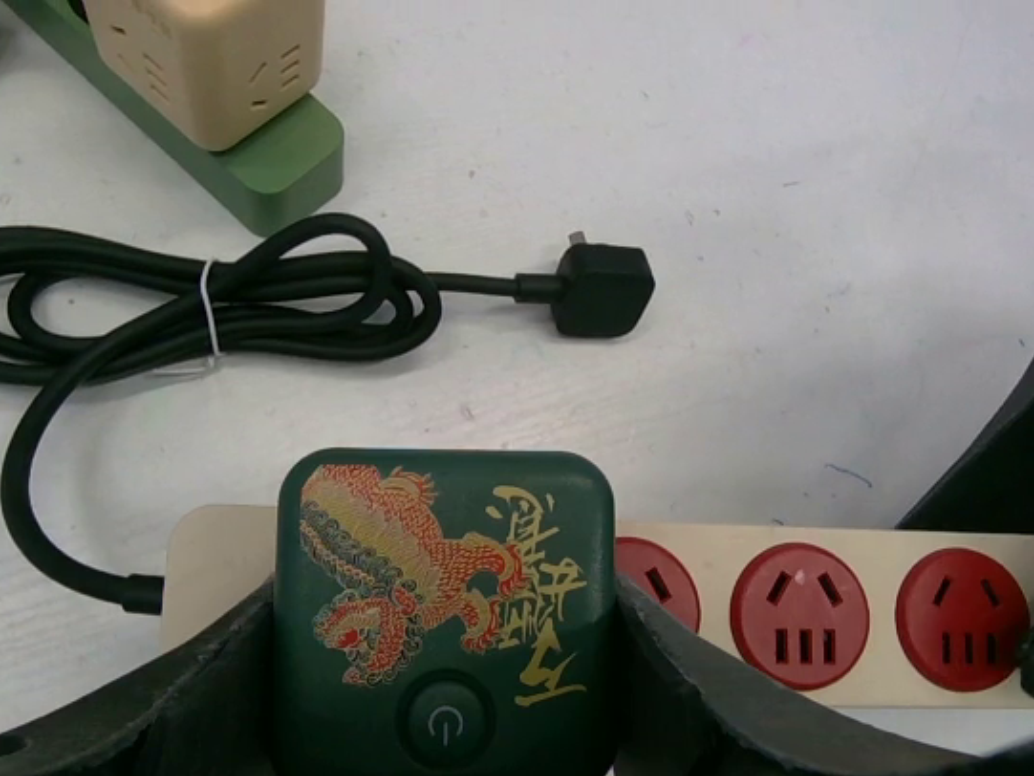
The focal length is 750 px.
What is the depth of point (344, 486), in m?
0.118
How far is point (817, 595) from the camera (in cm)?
18.6
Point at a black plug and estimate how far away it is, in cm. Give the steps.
Location: (601, 289)
Edge pixels: (537, 275), (646, 303)
Size in the image = sqrt((646 - 537)^2 + (303 - 275)^2) = 113 px
Physical size: about 4.5 cm
Distance from the camera = focal length * physical size / size in the image = 750 * 4.5 / 113 = 29.9 cm
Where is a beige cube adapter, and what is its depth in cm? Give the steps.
Location: (222, 65)
Edge pixels: (119, 74), (318, 74)
Size in the image = 318 - 119 = 199 px
Physical size: about 6.3 cm
Distance from the camera = focal length * physical size / size in the image = 750 * 6.3 / 199 = 23.7 cm
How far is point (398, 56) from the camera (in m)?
0.319
